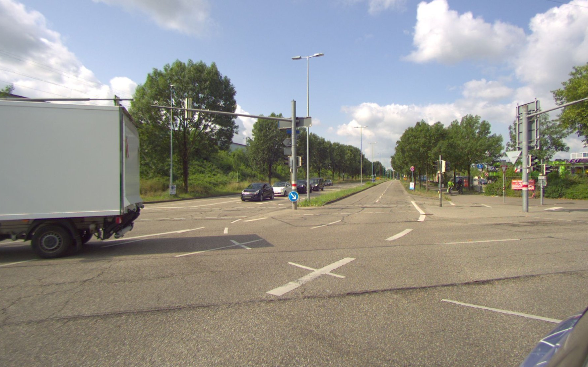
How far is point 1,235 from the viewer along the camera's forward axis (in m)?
6.73

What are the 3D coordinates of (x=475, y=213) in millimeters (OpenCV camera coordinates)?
(9727, 1526, 17911)

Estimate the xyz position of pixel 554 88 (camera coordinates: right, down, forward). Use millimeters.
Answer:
(27032, -9473, 34762)

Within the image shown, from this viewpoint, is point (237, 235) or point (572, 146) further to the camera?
point (572, 146)

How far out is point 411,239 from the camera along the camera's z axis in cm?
960

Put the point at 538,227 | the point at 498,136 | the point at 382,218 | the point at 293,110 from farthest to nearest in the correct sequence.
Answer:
the point at 498,136 > the point at 293,110 > the point at 382,218 > the point at 538,227

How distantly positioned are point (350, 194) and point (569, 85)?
2162 cm

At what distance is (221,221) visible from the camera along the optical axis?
1407 cm

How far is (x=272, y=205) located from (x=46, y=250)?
54.1 feet

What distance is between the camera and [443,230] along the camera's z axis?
37.8 feet

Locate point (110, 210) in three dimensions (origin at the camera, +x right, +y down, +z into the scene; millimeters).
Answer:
(-3844, 550, 6793)

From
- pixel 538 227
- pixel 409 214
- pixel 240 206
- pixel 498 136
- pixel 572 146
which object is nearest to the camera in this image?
pixel 538 227

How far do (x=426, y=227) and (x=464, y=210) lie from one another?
8.61 metres

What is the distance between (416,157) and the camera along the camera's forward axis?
41814 millimetres

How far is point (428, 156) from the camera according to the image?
4006 centimetres

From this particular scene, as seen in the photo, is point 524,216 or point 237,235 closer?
point 237,235

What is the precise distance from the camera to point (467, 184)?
158ft

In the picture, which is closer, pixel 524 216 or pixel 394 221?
pixel 394 221

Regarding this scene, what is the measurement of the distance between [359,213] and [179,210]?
1001cm

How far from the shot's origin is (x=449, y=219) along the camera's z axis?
14835 millimetres

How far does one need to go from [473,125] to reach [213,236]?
42.3 metres

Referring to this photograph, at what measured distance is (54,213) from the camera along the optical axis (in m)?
6.50

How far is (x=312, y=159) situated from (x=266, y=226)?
61986 millimetres
